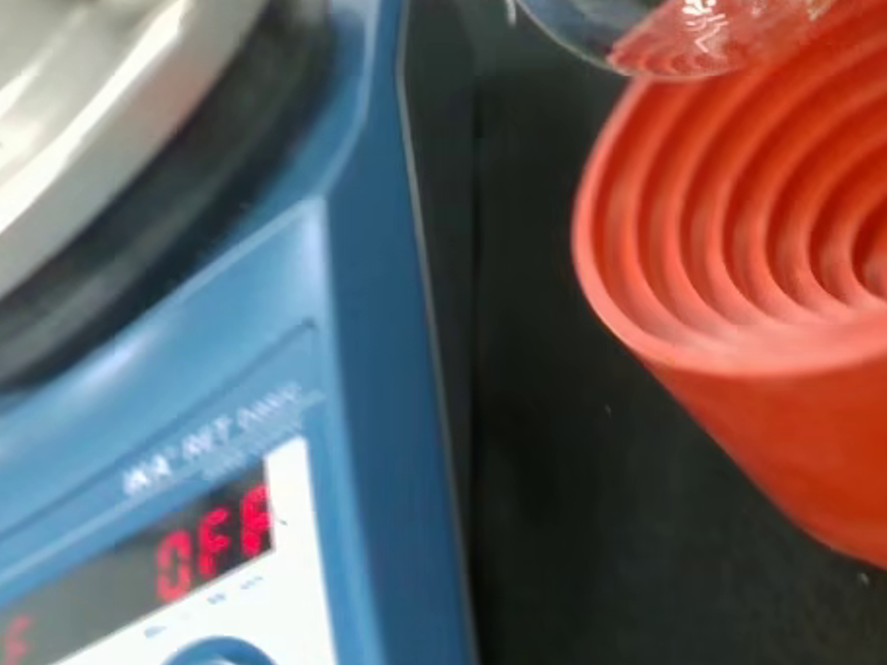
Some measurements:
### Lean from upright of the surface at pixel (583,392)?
90 deg

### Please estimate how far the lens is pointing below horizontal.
32 deg

